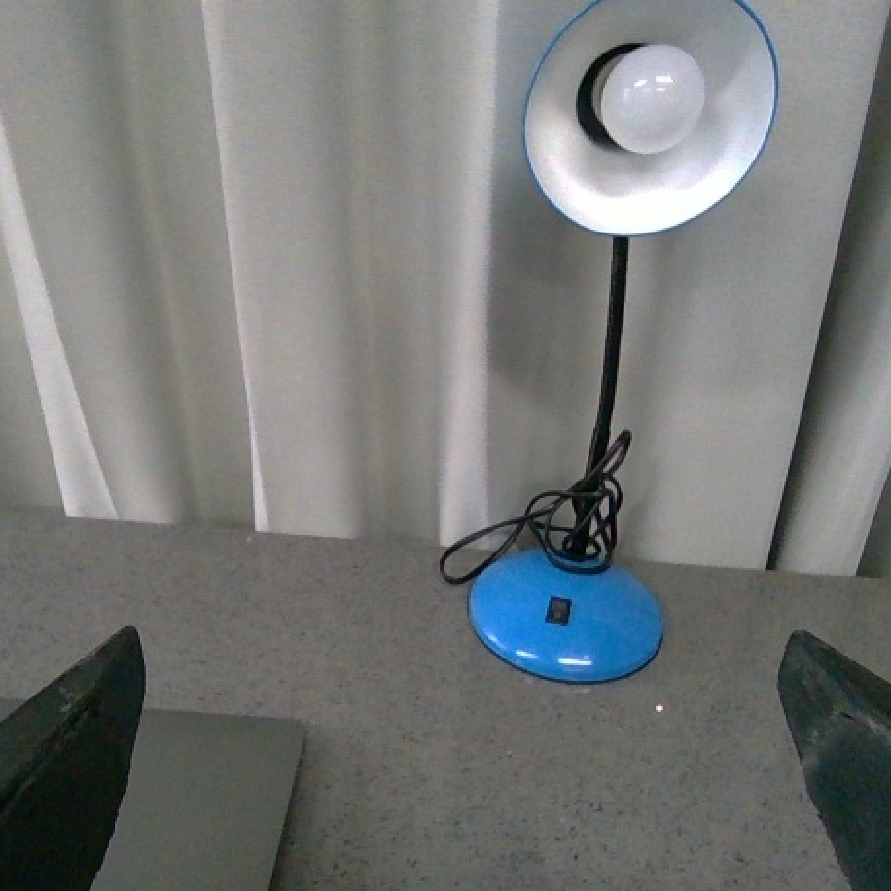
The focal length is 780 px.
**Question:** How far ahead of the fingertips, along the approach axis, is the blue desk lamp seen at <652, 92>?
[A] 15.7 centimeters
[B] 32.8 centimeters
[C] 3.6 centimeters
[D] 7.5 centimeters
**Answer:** B

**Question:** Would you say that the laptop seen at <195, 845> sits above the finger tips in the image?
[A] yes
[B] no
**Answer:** B

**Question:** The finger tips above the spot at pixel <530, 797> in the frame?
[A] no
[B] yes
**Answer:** B

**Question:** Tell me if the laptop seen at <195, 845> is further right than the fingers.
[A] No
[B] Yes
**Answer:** A

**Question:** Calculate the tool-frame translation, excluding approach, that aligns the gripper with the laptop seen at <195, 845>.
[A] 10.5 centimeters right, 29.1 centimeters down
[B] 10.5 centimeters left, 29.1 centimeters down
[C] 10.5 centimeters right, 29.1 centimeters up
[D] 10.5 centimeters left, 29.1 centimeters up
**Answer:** B

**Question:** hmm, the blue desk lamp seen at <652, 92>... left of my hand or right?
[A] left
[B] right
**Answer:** B

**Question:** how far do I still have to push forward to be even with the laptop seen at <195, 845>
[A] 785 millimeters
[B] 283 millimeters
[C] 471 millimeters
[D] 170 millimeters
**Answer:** D

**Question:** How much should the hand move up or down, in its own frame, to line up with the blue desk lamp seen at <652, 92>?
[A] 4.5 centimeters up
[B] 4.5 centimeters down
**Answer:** A

